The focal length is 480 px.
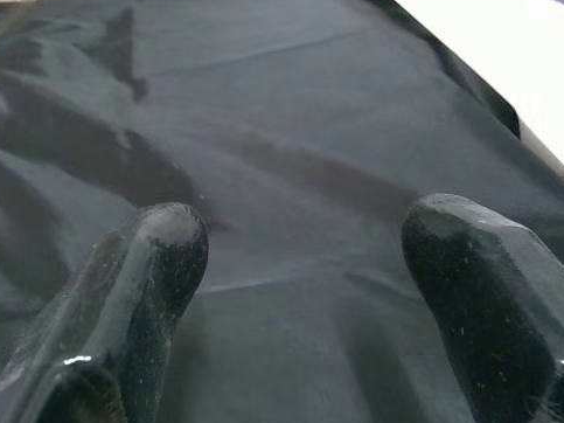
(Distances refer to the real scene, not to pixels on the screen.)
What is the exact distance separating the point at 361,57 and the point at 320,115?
0.091 m

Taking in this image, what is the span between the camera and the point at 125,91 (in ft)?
0.961

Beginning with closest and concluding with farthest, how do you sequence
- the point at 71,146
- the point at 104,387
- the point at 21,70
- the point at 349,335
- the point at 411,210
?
the point at 104,387
the point at 411,210
the point at 349,335
the point at 71,146
the point at 21,70

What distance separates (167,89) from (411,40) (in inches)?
7.18

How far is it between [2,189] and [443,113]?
22.3 cm

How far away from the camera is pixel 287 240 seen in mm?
179

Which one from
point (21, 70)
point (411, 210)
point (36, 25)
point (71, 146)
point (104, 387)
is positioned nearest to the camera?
point (104, 387)

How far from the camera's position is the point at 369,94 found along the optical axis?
279 mm

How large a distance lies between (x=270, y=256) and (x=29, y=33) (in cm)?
35.1

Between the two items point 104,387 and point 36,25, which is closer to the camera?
point 104,387

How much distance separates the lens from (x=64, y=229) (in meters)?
0.185

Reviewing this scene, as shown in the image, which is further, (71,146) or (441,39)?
(441,39)

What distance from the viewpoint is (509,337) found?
68mm

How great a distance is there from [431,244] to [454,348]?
1.9cm

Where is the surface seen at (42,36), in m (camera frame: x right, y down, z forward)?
(-0.205, -0.149, 0.385)

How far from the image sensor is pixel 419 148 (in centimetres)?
22.8

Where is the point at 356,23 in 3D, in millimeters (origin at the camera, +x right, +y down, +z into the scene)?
(62, -155, 386)

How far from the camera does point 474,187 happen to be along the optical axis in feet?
0.677

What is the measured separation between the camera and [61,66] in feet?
1.084

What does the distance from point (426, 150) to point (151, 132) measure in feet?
0.464

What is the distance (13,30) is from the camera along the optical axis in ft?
1.297

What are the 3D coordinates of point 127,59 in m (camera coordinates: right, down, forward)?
(-0.115, -0.114, 0.341)

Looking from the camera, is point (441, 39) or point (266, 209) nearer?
point (266, 209)
